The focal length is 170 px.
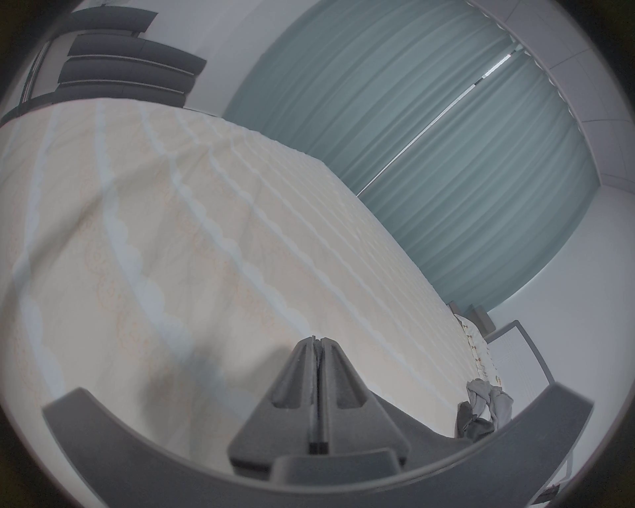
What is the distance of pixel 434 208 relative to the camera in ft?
3.595

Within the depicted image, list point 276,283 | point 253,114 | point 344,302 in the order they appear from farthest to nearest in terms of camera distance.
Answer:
point 253,114
point 344,302
point 276,283

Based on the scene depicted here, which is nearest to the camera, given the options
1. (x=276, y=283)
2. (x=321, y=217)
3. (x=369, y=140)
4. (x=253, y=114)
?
(x=276, y=283)

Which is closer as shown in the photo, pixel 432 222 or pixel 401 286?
pixel 401 286

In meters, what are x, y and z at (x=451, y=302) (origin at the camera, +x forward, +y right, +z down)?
(1.337, 1.297, 0.458)

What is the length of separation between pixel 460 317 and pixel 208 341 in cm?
164.5

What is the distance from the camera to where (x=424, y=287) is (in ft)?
2.374

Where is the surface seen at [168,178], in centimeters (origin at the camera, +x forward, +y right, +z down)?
(13.2, -15.1, -7.8)

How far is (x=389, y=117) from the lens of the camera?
0.976 metres

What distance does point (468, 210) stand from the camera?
100.5cm

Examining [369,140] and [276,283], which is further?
[369,140]

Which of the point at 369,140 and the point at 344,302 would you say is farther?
the point at 369,140

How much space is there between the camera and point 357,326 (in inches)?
7.75

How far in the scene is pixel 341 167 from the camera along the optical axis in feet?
4.016

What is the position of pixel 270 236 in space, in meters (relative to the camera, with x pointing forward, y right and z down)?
(0.192, -0.052, -0.020)

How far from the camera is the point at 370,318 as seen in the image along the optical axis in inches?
9.02

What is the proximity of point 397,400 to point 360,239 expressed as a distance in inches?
14.10

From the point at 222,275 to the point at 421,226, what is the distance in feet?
4.553

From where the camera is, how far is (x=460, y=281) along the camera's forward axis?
4.019 feet

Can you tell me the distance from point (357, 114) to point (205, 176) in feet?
4.473

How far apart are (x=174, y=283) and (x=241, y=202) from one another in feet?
0.429

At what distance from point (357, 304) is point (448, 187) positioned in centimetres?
131.9

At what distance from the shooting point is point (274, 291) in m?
0.148
